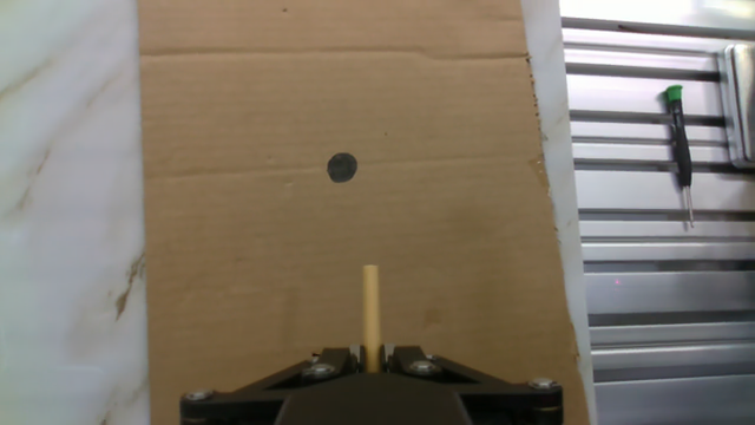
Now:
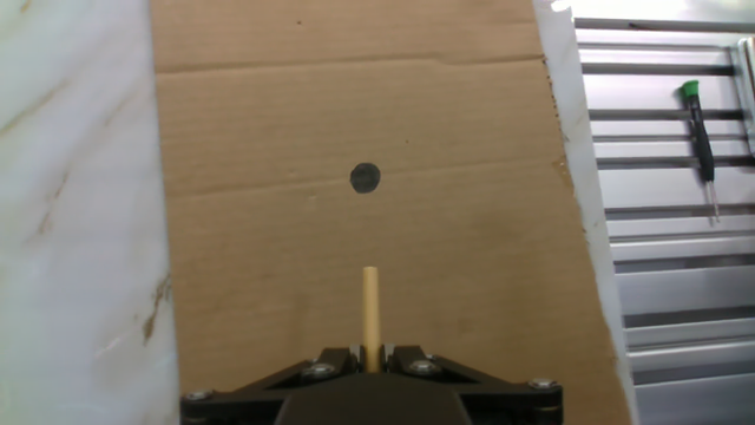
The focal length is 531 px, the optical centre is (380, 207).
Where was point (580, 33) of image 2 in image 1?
[567, 33]
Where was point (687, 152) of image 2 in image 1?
[666, 157]
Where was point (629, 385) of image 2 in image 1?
[589, 382]
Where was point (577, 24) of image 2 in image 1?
[564, 23]
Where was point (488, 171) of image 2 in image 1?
[465, 167]
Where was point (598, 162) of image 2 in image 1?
[576, 162]
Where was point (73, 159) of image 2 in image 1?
[55, 137]
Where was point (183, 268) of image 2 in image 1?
[158, 248]
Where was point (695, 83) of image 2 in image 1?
[679, 87]
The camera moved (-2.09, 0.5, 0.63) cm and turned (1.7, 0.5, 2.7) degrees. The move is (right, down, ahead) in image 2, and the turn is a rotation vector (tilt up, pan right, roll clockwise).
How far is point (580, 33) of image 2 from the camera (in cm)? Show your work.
Same point in image 1: (567, 33)
Lens distortion: small
Without the rotation = (567, 33) rotated by (-1.7, -0.5, -2.7) degrees = (552, 42)
Parallax in x = 552 − 580 = -28 px
Pixels from centre = 552 − 380 = 172 px
Depth = (focal length × move right − pixels from centre × move ahead) / parallax = (531 × (-2.09) − 172 × 0.63) / (-28) = (-1109.79 − 108.36) / (-28) = -1218.15 / (-28) = 43.5 cm
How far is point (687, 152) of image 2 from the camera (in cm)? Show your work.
Same point in image 1: (666, 157)
Lens distortion: small
Without the rotation = (666, 157) rotated by (-1.7, -0.5, -2.7) degrees = (657, 160)
Parallax in x = 657 − 687 = -30 px
Pixels from centre = 657 − 380 = 277 px
Depth = (focal length × move right − pixels from centre × move ahead) / parallax = (531 × (-2.09) − 277 × 0.63) / (-30) = (-1109.79 − 174.51) / (-30) = -1284.3 / (-30) = 42.8 cm
